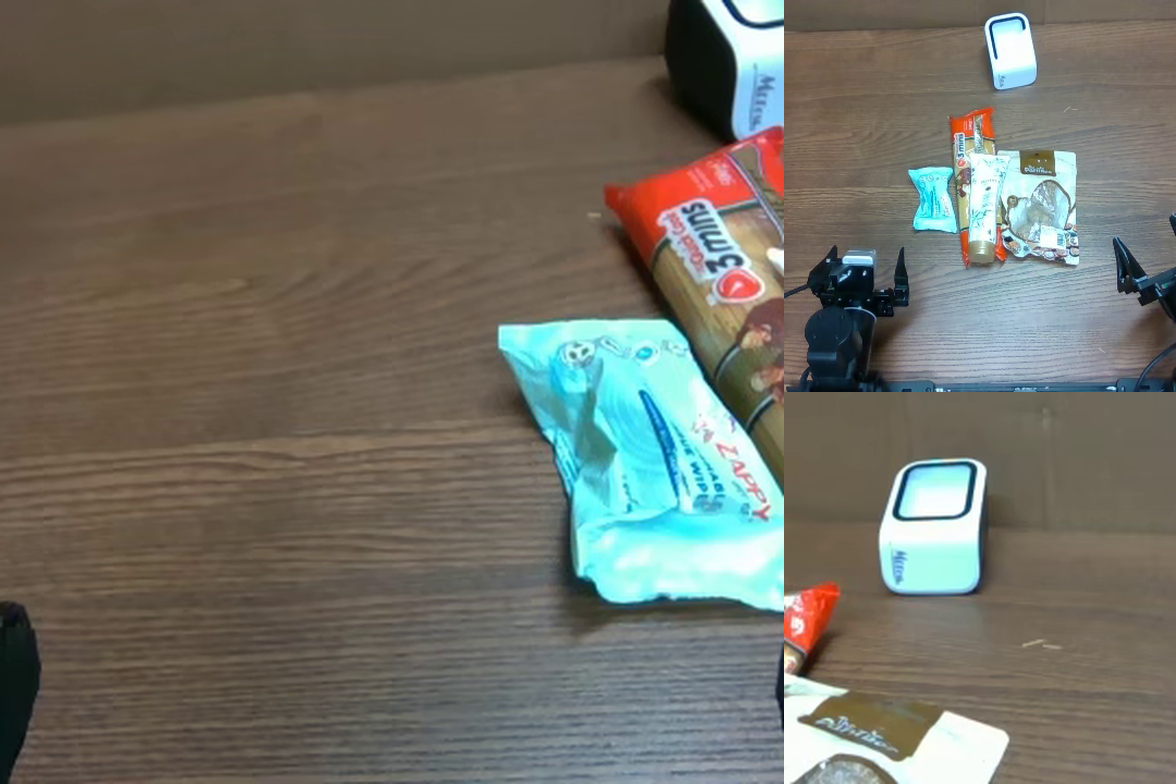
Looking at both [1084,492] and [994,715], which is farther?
[1084,492]

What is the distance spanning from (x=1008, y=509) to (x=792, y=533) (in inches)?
10.20

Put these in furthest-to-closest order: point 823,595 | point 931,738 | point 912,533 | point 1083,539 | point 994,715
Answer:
point 1083,539
point 912,533
point 823,595
point 994,715
point 931,738

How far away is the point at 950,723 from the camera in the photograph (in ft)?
1.245

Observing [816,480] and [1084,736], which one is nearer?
[1084,736]

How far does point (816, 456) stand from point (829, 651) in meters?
0.336

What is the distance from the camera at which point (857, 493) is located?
73.0cm

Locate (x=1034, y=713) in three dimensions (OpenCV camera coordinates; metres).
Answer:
(0.033, 0.079, 0.397)

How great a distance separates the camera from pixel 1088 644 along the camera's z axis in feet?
1.504

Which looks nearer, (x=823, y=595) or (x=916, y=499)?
(x=823, y=595)

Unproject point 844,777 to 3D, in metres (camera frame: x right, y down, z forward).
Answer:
(-0.071, 0.099, 0.317)

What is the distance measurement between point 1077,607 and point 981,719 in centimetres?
15.4

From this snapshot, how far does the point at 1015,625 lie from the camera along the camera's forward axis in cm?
48.9

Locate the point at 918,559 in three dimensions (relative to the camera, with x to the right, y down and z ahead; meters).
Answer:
(-0.055, -0.025, 0.530)

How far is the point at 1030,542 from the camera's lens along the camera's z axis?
2.054 feet

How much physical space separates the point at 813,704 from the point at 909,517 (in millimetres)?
220

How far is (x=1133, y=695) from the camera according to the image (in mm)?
406

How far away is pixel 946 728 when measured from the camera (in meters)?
0.375

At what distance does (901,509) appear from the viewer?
0.547 m

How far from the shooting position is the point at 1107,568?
561mm

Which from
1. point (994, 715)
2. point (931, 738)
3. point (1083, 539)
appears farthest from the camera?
point (1083, 539)

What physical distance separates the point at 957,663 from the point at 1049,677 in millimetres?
68
